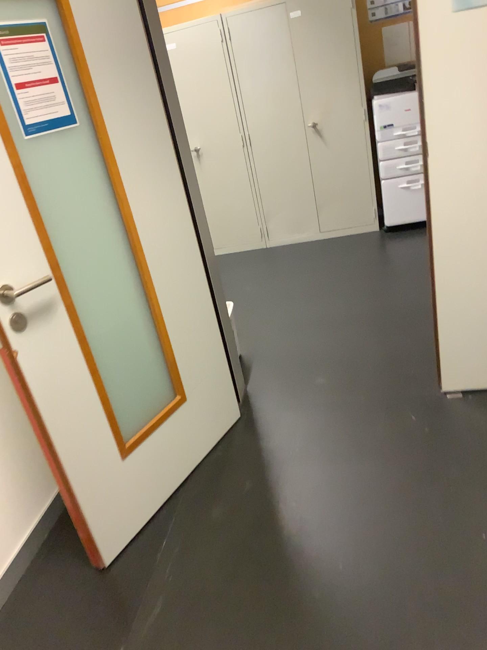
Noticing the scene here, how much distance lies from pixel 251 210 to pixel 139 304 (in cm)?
300

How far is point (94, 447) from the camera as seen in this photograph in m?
1.77

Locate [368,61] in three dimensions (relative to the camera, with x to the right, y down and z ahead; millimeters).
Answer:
(971, -1986, 4172)

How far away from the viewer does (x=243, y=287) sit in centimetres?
407

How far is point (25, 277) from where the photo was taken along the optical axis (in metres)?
1.51

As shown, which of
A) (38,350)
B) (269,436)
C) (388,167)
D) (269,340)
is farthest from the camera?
(388,167)

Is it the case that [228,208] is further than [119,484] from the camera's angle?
Yes

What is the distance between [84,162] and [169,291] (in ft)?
1.88

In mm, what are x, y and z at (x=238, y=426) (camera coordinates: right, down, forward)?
(-17, 491, 2439)

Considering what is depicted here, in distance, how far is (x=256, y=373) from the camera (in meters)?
2.86

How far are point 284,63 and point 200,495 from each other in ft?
11.4

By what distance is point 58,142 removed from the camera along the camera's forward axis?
162cm

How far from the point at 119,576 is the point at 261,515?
0.52 meters

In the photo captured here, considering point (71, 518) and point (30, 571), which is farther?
point (30, 571)

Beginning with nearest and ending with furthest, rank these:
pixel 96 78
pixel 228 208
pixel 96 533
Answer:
pixel 96 78, pixel 96 533, pixel 228 208

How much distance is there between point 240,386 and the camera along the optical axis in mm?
2727

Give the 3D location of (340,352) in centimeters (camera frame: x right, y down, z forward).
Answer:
(52, 19, 286)

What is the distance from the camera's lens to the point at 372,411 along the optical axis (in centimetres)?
234

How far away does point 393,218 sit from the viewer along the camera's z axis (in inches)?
176

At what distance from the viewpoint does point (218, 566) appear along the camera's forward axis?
1.75 meters

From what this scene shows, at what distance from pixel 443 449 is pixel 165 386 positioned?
1085 millimetres

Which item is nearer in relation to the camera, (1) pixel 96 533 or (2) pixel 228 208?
(1) pixel 96 533

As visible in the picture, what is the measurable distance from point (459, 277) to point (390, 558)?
105 centimetres
